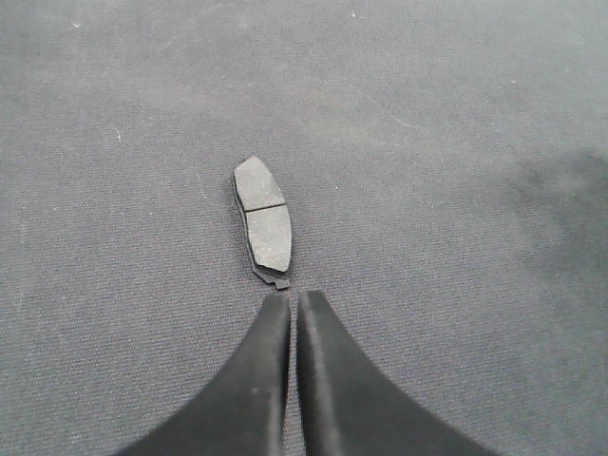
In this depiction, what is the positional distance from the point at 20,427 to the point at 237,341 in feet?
0.43

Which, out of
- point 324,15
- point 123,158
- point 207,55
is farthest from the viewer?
point 324,15

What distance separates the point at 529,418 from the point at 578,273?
12.7 centimetres

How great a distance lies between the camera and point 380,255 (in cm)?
36.0

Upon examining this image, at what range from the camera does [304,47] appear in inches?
18.60

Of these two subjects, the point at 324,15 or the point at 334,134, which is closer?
the point at 334,134

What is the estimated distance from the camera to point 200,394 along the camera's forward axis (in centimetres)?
7.2

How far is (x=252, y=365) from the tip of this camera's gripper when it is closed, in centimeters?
3.9

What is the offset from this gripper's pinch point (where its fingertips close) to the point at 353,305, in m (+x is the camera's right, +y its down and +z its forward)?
(0.043, 0.040, 0.216)

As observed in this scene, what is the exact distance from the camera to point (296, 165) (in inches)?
15.52

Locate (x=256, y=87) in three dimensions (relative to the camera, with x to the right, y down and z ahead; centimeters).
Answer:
(-3.3, -11.0, 43.5)

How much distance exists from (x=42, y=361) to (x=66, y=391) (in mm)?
25

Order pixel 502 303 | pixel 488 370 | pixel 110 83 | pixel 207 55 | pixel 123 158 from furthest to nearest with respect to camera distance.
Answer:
1. pixel 207 55
2. pixel 110 83
3. pixel 123 158
4. pixel 502 303
5. pixel 488 370

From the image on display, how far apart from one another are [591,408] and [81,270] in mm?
359

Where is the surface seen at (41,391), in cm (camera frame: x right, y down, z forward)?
(-14.9, 11.0, 28.2)

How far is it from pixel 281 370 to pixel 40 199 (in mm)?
321

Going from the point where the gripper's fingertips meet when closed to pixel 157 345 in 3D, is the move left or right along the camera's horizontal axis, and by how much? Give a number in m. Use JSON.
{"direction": "left", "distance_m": 0.087}

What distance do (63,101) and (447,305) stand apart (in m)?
0.35

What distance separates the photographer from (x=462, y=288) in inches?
13.95

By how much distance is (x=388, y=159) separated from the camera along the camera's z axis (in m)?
0.41

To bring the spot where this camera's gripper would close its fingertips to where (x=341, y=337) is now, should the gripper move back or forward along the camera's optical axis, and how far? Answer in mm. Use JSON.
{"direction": "back", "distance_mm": 27}

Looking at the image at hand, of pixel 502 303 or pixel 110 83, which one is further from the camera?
pixel 110 83

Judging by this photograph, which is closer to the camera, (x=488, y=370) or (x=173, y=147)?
(x=488, y=370)

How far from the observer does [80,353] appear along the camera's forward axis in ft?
0.97

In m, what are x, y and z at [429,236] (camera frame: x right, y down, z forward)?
(0.109, 0.023, 0.374)

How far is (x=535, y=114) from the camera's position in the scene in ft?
1.51

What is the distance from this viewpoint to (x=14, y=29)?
0.43 m
